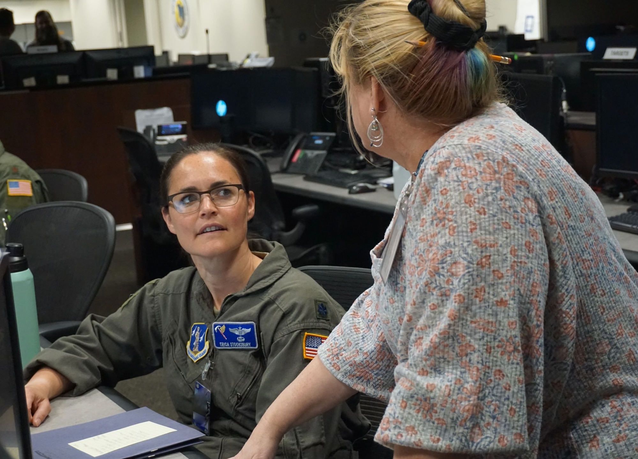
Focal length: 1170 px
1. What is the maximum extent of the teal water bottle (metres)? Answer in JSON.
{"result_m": 0.24}
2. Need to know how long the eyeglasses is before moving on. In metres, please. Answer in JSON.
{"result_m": 0.15}
